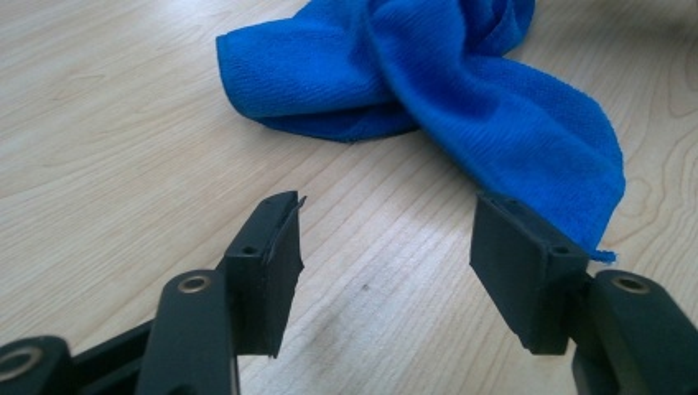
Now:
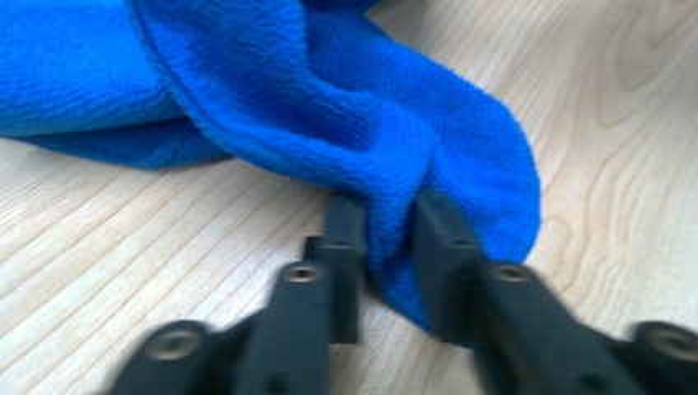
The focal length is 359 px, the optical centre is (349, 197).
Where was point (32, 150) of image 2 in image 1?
[262, 128]
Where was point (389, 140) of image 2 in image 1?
[521, 118]
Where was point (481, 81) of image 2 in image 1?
[575, 84]
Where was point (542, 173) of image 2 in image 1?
[624, 150]
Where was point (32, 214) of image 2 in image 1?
[272, 167]
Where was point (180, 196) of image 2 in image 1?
[366, 158]
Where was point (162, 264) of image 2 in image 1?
[363, 198]
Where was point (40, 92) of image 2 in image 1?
[295, 87]
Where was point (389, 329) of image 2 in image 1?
hidden
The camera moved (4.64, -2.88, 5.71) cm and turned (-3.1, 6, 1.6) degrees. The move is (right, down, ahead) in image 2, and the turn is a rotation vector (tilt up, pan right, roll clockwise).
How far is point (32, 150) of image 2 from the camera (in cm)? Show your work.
Same point in image 1: (262, 128)
Lens distortion: small
With the camera's turn undone = (262, 128) rotated by (3.1, -6, -1.6) degrees = (217, 108)
Shift in x = 217 - 32 = 185 px
Pixels from centre = 217 - 349 = -132 px
Depth = (focal length * move right - pixels from centre * move ahead) / shift = (359 * 4.64 - (-132) * 5.71) / 185 = (1665.76 - (-753.72)) / 185 = 2419.48 / 185 = 13.1 cm
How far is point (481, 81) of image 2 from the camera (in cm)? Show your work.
Same point in image 1: (575, 84)
Lens distortion: small
With the camera's turn undone = (575, 84) rotated by (3.1, -6, -1.6) degrees = (526, 64)
Shift in x = 526 - 481 = 45 px
Pixels from centre = 526 - 349 = 177 px
Depth = (focal length * move right - pixels from centre * move ahead) / shift = (359 * 4.64 - 177 * 5.71) / 45 = (1665.76 - 1010.67) / 45 = 655.09 / 45 = 14.6 cm
